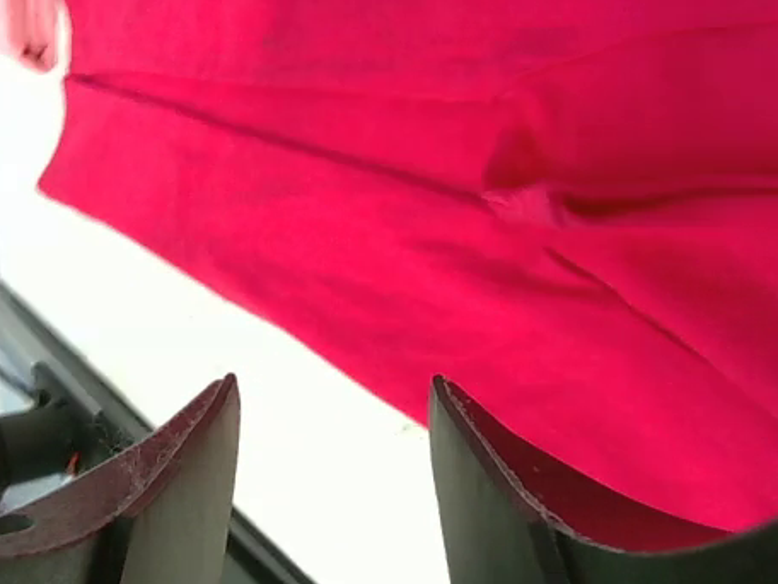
1. How far apart are the fingertips and the shirt at (481, 147)? [inches]
4.6 inches
